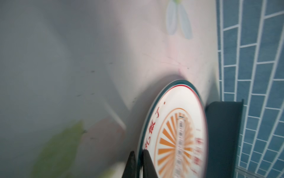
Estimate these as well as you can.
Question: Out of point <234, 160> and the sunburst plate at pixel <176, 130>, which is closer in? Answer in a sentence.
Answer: The nearer one is the sunburst plate at pixel <176, 130>.

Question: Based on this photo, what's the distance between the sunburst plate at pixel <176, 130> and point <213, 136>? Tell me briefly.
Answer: Close to 15.4 centimetres.

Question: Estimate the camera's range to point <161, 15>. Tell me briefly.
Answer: Looks like 11.9 centimetres.

